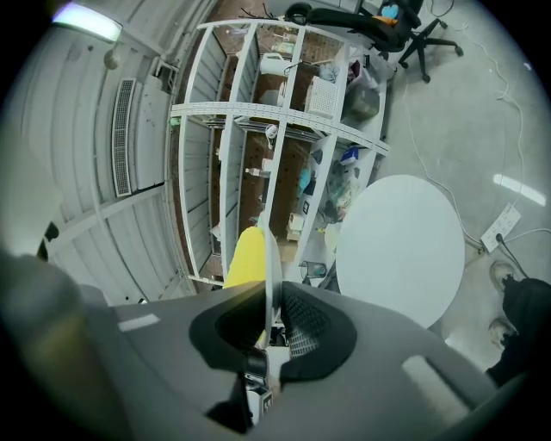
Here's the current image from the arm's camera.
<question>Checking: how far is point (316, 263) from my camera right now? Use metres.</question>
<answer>1.50</answer>
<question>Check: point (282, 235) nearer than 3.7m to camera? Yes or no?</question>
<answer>yes</answer>
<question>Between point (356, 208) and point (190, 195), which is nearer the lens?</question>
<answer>point (356, 208)</answer>
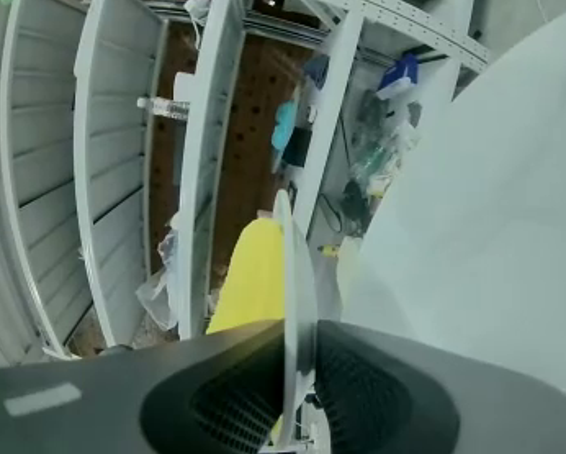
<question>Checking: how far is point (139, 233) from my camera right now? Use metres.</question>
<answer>1.43</answer>
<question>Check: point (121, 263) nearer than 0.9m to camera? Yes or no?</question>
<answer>no</answer>
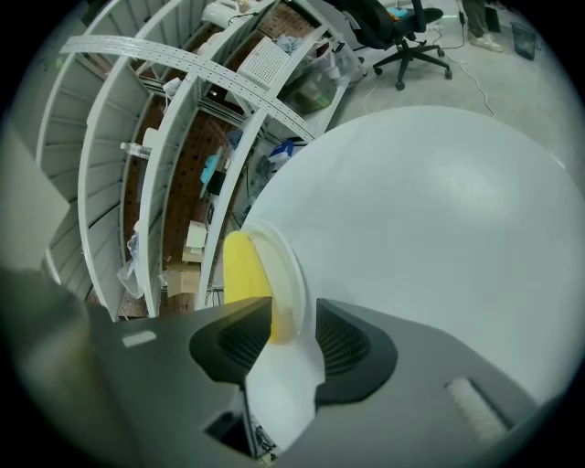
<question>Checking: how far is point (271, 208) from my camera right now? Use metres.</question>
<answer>0.18</answer>
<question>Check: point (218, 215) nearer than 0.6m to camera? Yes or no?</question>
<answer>no</answer>
